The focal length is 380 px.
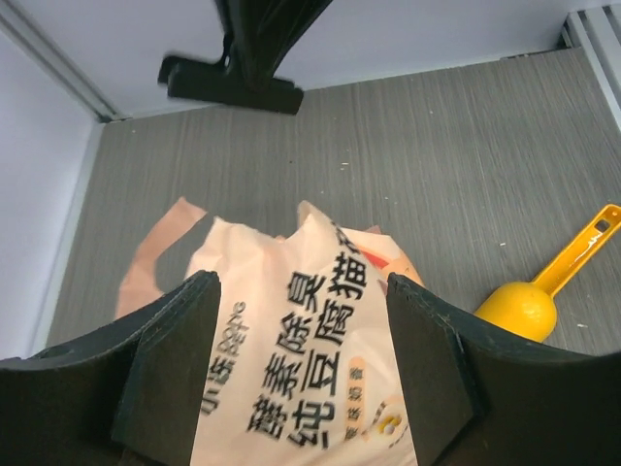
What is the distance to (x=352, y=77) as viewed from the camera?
1.787ft

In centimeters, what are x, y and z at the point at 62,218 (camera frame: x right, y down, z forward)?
(-36.7, -2.4, 55.7)

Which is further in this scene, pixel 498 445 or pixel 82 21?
pixel 82 21

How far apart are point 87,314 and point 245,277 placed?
1.115 ft

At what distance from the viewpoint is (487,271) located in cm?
39.9

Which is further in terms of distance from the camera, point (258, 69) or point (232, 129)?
point (232, 129)

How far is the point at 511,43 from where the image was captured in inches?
21.25

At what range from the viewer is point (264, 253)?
25.1cm

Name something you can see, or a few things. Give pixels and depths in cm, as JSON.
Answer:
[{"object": "bag", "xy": [291, 320], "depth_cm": 23.3}]

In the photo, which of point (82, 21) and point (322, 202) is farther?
point (82, 21)

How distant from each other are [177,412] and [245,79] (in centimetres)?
19.5

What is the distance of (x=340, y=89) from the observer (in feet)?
1.775

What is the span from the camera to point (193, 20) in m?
0.504

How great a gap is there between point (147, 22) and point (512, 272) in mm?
551

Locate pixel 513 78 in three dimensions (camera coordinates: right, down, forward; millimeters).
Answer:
(263, -204, 491)

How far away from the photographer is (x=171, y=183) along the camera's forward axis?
0.535 metres

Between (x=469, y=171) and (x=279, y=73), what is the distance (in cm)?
31.1

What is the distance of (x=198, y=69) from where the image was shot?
0.713ft
